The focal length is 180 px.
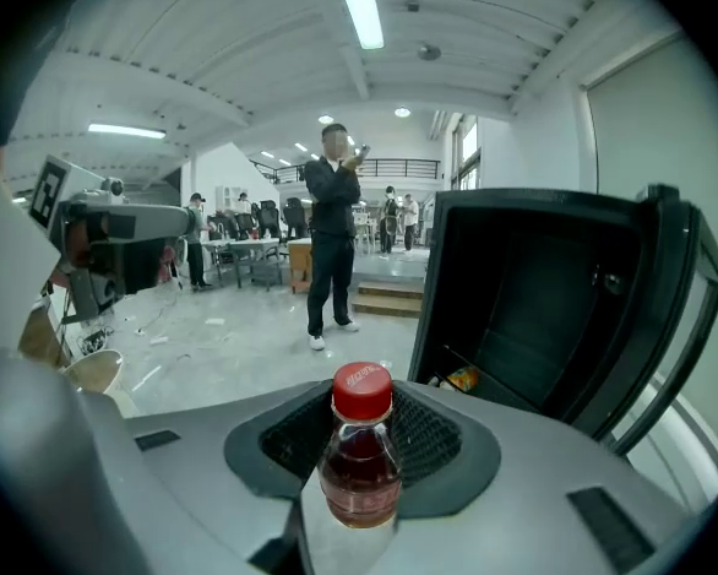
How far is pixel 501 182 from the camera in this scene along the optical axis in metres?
2.070

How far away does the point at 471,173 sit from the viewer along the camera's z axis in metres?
3.687

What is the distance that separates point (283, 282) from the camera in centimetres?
307.7

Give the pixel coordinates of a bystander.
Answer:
(332, 236)

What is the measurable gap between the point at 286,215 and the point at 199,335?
2.310 m

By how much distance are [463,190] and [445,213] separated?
60mm

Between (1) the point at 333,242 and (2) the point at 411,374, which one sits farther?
(1) the point at 333,242

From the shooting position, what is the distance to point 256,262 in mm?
3017

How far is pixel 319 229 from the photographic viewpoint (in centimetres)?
127.3

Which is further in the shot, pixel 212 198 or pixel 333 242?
pixel 212 198

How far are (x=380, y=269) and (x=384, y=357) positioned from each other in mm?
1782

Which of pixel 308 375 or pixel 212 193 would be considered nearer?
pixel 308 375

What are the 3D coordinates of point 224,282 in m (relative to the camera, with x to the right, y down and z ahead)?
(-2.542, -0.105, 3.094)

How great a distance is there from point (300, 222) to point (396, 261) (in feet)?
6.107

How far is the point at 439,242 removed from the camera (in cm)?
36.9

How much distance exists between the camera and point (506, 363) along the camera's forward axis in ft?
1.559

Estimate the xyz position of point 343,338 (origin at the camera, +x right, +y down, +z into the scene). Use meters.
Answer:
(-0.138, 0.460, 1.615)

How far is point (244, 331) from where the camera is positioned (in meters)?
1.659
